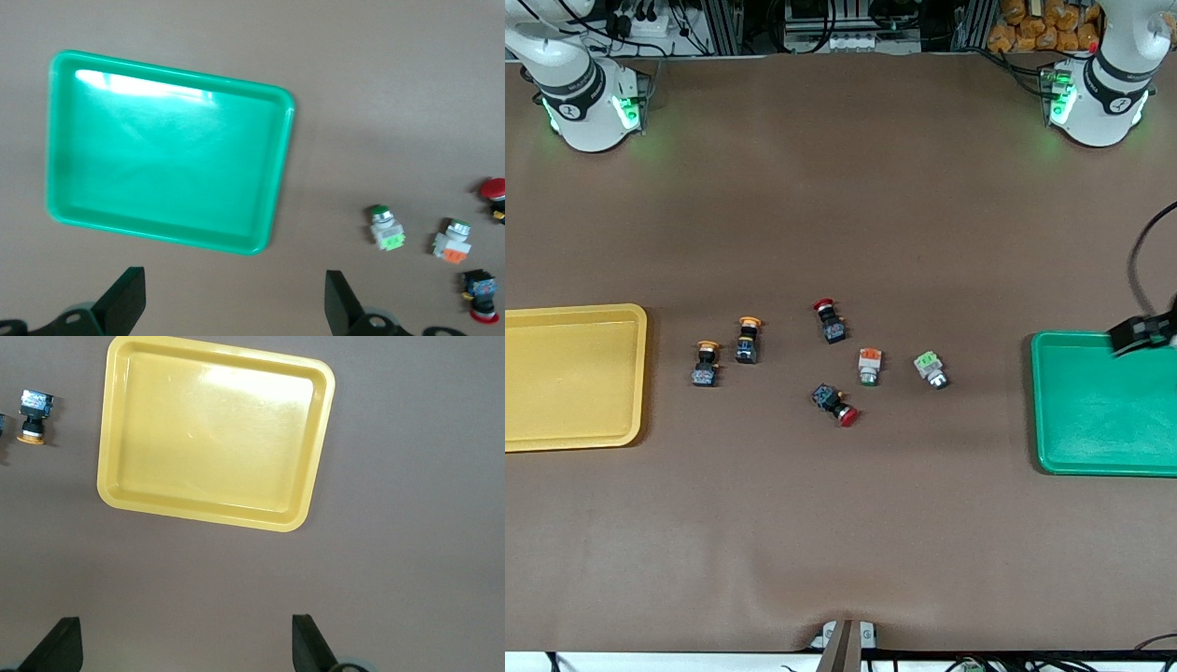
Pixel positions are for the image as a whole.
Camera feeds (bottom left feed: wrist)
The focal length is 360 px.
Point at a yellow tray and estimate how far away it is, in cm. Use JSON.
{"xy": [200, 511], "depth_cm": 56.5}
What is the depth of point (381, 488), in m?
0.570
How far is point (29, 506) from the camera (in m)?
0.596
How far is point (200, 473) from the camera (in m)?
0.575
